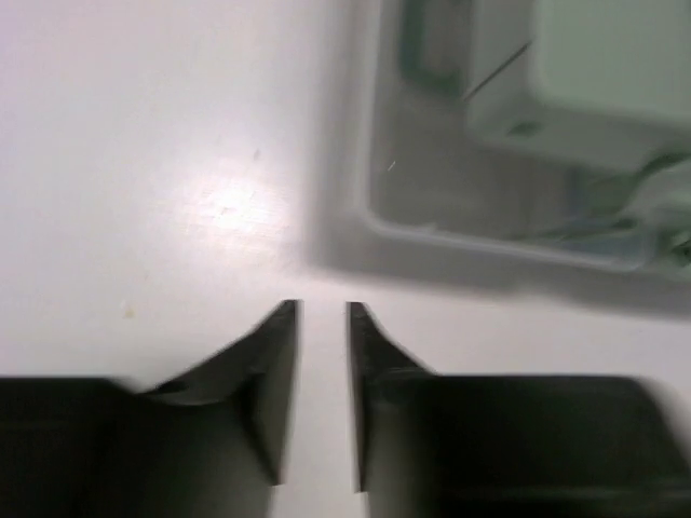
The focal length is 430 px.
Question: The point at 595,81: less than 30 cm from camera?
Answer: Yes

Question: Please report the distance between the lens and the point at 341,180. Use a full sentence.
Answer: The range from the camera to the point at 341,180 is 35.1 cm.

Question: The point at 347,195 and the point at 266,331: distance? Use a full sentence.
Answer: The 3D distance between the point at 347,195 and the point at 266,331 comes to 25.2 cm.

